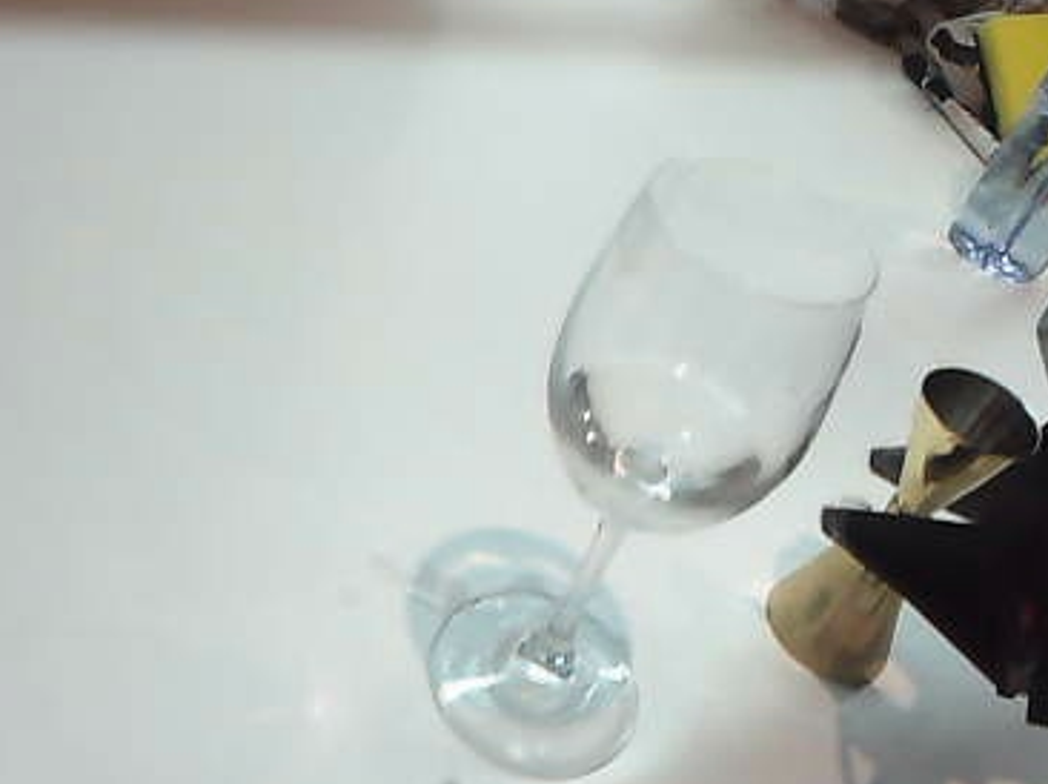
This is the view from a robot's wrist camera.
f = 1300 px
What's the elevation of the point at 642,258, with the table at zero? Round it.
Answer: It's 19 cm up.
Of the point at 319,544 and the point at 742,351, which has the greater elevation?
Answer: It's the point at 742,351.
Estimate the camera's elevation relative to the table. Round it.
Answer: It's 36 cm up.
